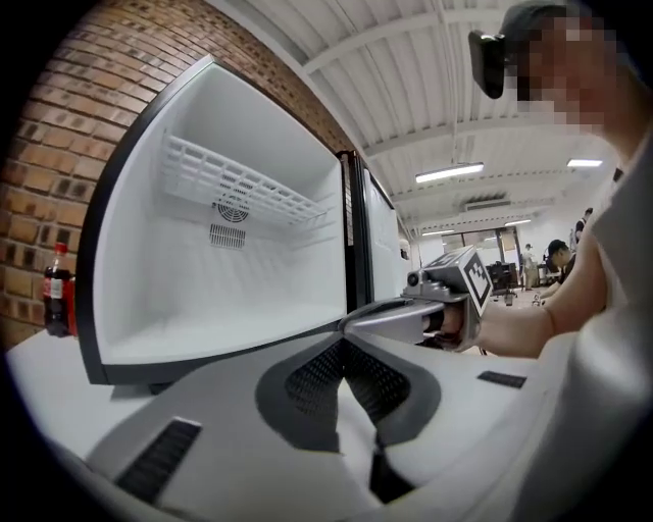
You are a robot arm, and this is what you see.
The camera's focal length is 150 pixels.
The camera is separated from the spot at <229, 155> by 287 millimetres.
The camera is separated from the spot at <428, 185> by 2687 millimetres.
The camera is separated from the spot at <255, 293> by 373 millimetres.
The camera is separated from the spot at <469, 250> by 137 millimetres.
The camera is separated from the spot at <447, 186> by 2540 millimetres.
The camera is separated from the spot at <379, 371> by 62 millimetres.
